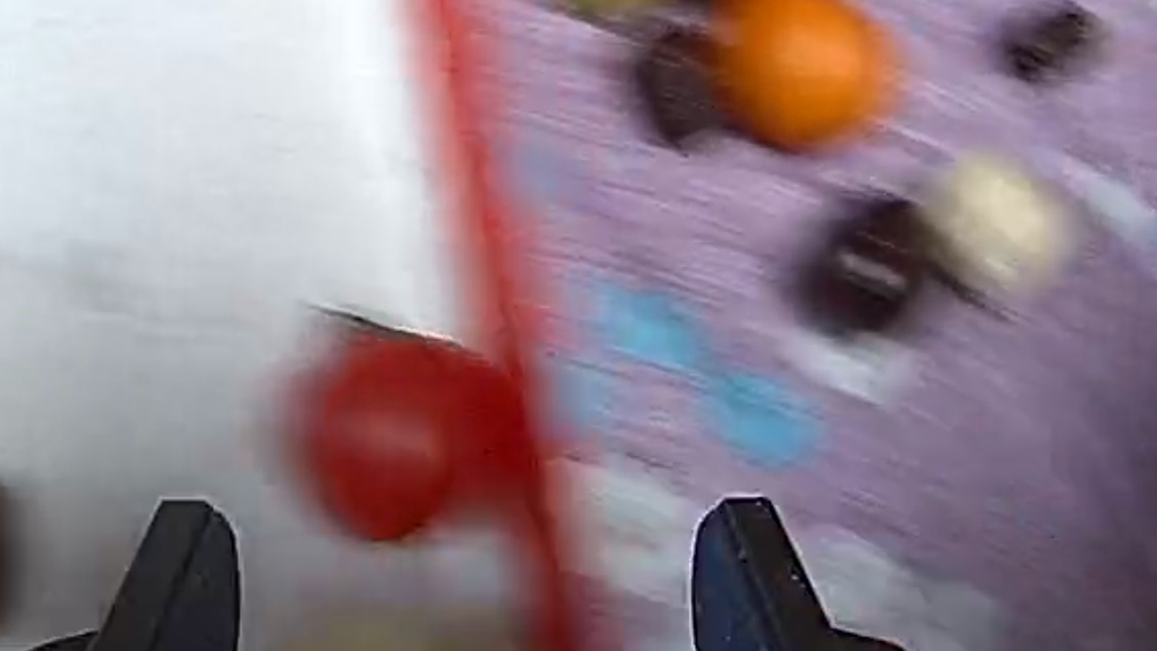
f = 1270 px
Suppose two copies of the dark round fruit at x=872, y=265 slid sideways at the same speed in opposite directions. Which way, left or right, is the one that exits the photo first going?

right

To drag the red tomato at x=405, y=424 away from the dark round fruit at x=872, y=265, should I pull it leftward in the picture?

yes

